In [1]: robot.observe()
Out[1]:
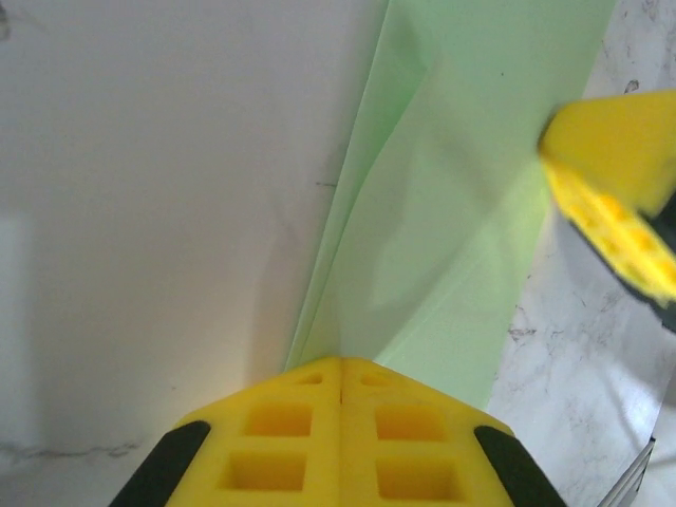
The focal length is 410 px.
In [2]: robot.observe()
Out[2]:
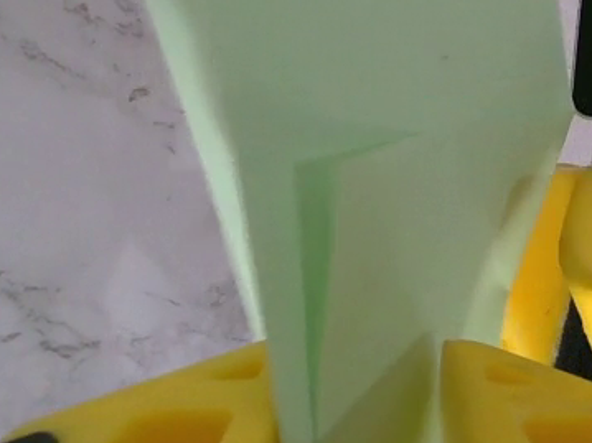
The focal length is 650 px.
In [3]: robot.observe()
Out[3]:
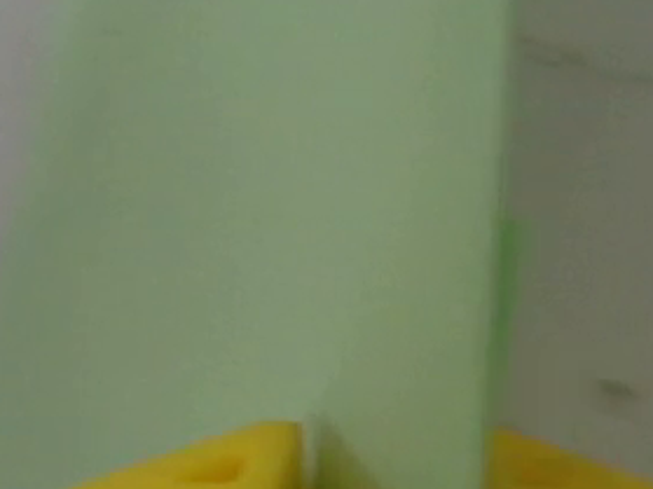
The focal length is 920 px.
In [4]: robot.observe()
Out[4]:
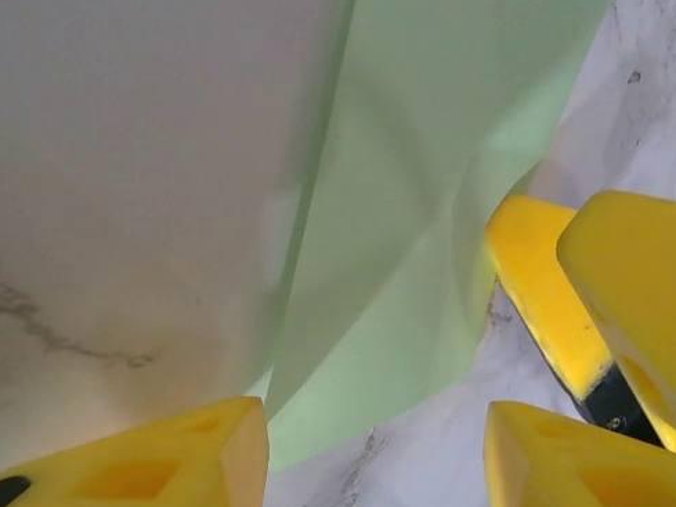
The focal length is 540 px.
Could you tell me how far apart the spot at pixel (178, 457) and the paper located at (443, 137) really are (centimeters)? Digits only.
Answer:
8.2
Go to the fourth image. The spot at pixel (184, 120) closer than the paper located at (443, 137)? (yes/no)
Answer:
Yes.
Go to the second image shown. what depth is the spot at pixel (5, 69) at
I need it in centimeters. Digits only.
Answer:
22.5
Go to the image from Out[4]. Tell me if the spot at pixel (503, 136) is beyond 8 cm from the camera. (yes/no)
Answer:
Yes.
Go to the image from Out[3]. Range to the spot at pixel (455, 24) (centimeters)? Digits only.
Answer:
12.0
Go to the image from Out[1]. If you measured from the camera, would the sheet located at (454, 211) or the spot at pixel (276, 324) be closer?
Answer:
spot at pixel (276, 324)
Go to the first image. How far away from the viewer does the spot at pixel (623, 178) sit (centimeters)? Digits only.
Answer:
10.4
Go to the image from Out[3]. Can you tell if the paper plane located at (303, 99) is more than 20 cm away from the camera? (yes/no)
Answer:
No.
